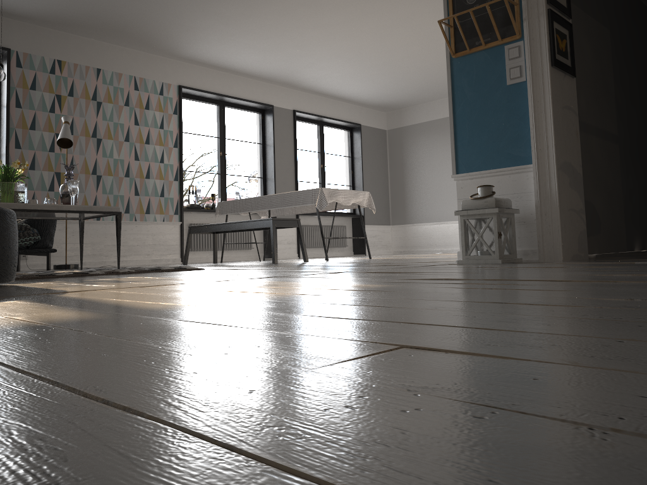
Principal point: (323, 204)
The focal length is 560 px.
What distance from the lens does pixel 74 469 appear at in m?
0.28

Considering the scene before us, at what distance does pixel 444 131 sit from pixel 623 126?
16.9ft

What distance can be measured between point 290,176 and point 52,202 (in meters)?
5.64

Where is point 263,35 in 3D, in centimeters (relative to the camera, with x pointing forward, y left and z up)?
(743, 79, 225)

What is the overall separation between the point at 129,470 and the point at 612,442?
25 centimetres

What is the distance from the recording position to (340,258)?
304 inches

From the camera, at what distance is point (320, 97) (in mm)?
10459

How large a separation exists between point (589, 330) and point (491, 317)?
0.17 meters

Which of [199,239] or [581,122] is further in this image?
[199,239]

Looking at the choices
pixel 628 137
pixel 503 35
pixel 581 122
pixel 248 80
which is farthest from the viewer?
pixel 248 80

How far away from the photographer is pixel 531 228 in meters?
3.44

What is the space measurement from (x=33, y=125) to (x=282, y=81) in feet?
13.3

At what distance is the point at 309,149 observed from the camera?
54135 millimetres

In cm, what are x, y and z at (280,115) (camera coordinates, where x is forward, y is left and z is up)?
(970, 74, 155)

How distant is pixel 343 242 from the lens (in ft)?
35.6

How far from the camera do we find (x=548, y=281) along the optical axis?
160cm

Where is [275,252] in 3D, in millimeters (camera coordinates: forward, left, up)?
(5518, 477, -474)

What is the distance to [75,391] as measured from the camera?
454 millimetres

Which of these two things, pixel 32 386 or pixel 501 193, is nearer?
pixel 32 386

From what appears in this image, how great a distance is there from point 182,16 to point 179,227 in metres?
2.94

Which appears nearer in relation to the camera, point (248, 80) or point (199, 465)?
point (199, 465)

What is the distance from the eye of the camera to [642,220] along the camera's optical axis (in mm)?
6035

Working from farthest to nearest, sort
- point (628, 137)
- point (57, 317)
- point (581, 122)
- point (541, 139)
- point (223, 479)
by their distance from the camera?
point (628, 137) > point (581, 122) > point (541, 139) > point (57, 317) > point (223, 479)
